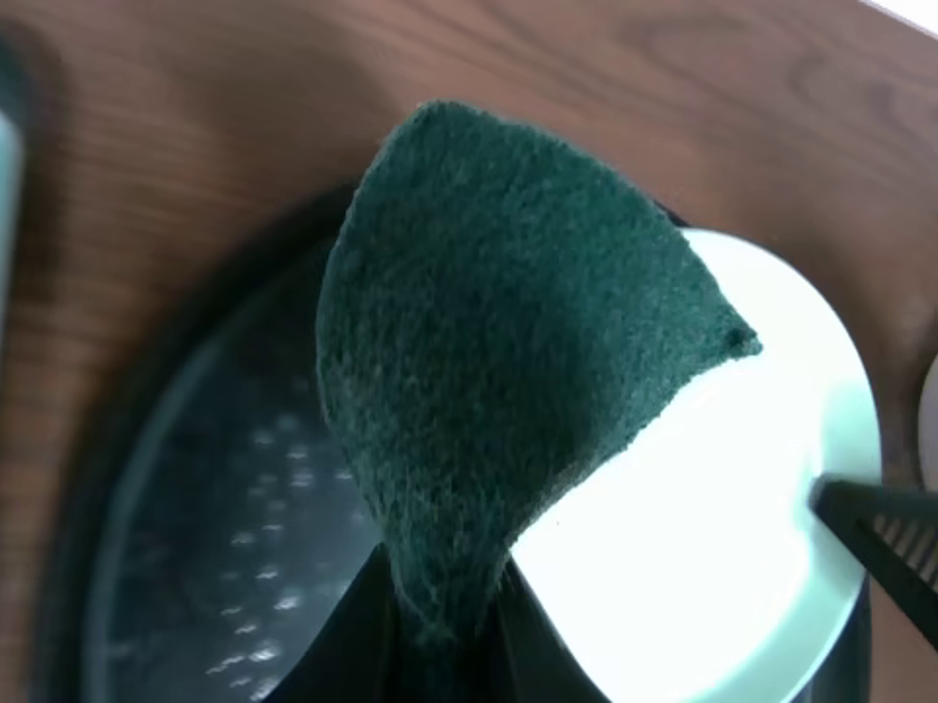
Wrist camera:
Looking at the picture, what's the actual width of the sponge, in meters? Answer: 0.06 m wide.
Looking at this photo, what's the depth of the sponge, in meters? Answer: Close to 0.09 m.
